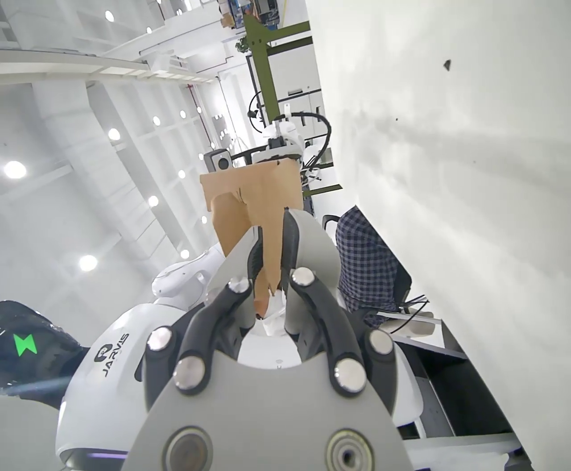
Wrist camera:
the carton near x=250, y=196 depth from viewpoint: 0.184m
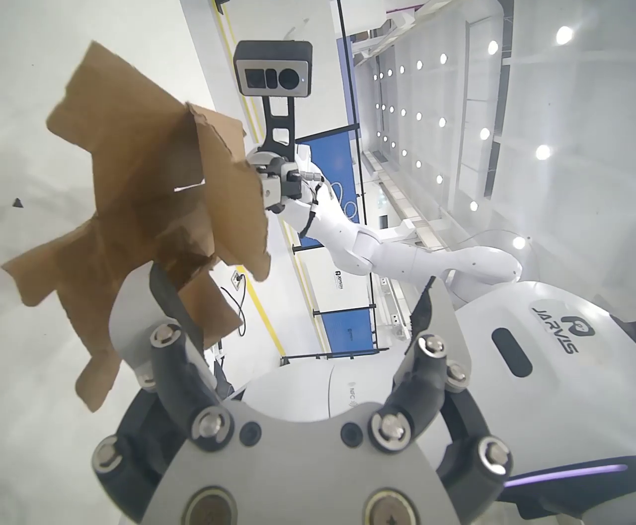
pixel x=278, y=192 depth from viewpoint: 0.198m
